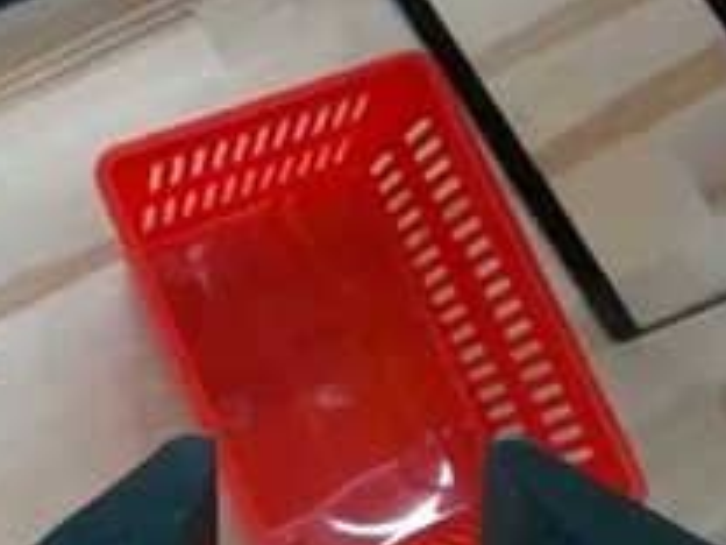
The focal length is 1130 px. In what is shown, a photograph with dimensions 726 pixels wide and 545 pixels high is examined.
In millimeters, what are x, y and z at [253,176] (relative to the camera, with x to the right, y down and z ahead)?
(-36, -31, 363)

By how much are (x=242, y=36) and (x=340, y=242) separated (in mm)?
83

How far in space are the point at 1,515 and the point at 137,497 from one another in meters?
0.26

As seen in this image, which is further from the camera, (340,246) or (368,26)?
(368,26)

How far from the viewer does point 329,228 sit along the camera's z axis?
38.7cm

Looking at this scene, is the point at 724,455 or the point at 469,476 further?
the point at 724,455

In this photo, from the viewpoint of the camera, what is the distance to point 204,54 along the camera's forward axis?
39.5cm

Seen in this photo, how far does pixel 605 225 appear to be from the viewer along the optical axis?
1.398ft

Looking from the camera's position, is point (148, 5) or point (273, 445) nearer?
point (273, 445)

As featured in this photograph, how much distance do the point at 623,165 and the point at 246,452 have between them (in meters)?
0.18

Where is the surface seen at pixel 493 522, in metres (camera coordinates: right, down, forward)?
(0.011, 0.022, 0.102)

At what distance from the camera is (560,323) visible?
1.116 feet

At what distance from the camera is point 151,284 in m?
0.31

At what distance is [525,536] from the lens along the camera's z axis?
0.302ft

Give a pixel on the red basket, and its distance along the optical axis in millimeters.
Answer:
[347,344], 377 millimeters

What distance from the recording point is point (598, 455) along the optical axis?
13.45 inches

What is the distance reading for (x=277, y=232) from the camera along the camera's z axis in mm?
380

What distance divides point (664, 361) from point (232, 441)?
16.3 cm
